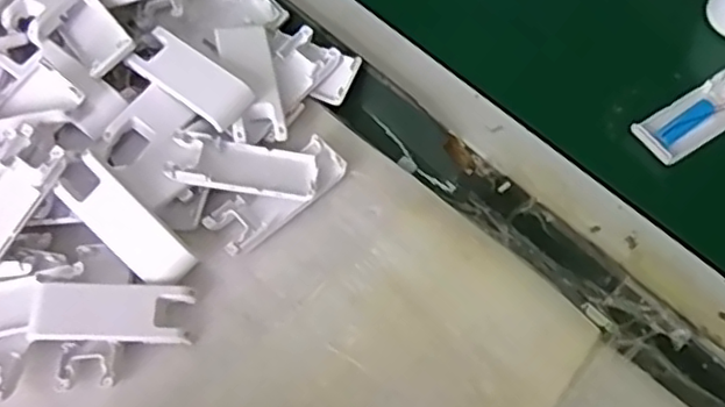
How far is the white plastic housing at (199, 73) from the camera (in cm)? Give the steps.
Endpoints: (153, 30), (252, 102)
Physical size ≈ 8.9 cm
Apparent size = √((252 − 153)² + (102 − 30)²) = 122 px
Focal length ≈ 690 px
Distance = focal length × physical size ÷ apparent size = 690 × 8.9 ÷ 122 = 50.3 cm
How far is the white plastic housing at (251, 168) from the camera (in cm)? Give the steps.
Endpoints: (168, 163), (316, 185)
Physical size ≈ 10.7 cm
Apparent size = √((316 − 168)² + (185 − 163)²) = 150 px
Distance = focal length × physical size ÷ apparent size = 690 × 10.7 ÷ 150 = 49.2 cm
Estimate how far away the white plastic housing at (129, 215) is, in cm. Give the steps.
Endpoints: (80, 157), (193, 268)
Physical size ≈ 10.8 cm
Apparent size = √((193 − 80)² + (268 − 157)²) = 158 px
Distance = focal length × physical size ÷ apparent size = 690 × 10.8 ÷ 158 = 47.2 cm
